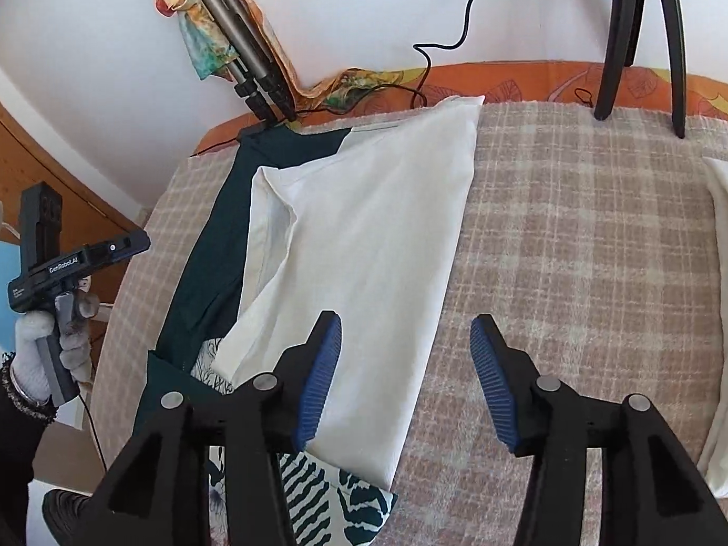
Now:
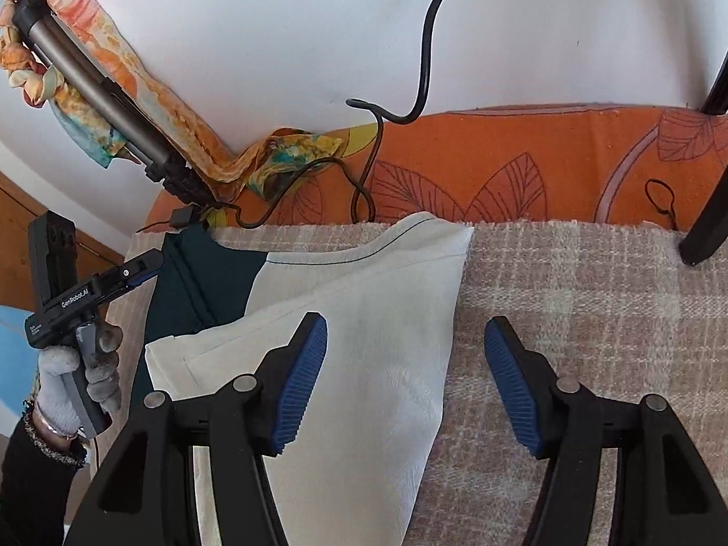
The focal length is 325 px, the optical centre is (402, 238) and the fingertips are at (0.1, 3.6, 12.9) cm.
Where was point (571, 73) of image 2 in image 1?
[537, 43]
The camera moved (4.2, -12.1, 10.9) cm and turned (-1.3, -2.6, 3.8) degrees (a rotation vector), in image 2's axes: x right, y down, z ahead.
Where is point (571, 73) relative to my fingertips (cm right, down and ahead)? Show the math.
In image 1: (537, 43)
Lens distortion: too large to triangulate
Depth by eye ≈ 14.0 cm
Right of the camera ≈ 9.0 cm
Down from the camera ≈ -8.8 cm
From the fingertips = (right, down, depth) - fingertips = (9.0, -8.8, 14.0) - (0.1, 3.6, 12.9) = (8.9, -12.4, 1.1) cm
Between the fingers? no
